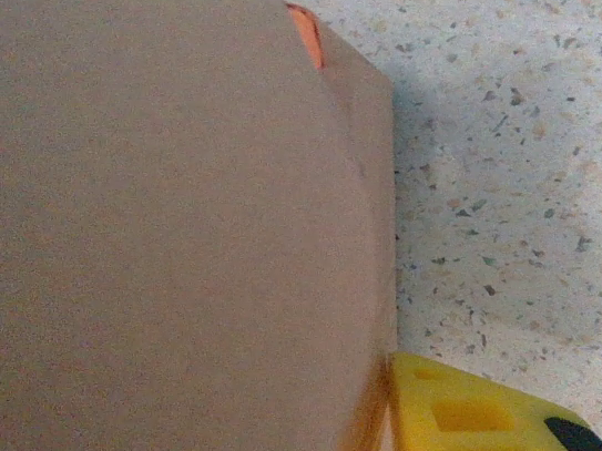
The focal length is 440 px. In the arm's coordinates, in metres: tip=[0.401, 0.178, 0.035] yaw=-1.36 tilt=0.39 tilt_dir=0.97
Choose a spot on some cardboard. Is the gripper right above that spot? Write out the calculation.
Cardboard: pixel (197, 190)
Where the gripper would land: (383, 333)
Error right in the picture: about -0.007 m
Error up in the picture: about 0.044 m
Picture right, in the arm's axes = (cos(yaw), sin(yaw)) = (cos(-1.36), sin(-1.36)) = (0.209, -0.978)
Picture up, in the arm's axes = (-sin(yaw), cos(yaw)) = (0.978, 0.209)
Move = error right * picture right + error up * picture up = -0.007 * (0.209, -0.978) + 0.044 * (0.978, 0.209) = (0.042, 0.016) m
Target = tip + move = (0.401, 0.178) + (0.042, 0.016) = (0.443, 0.194) m
Length of the move = sqrt(0.042^2 + 0.016^2) = 0.045 m
Lined up (within 0.02 m)? 0.045 >= 0.02, so no
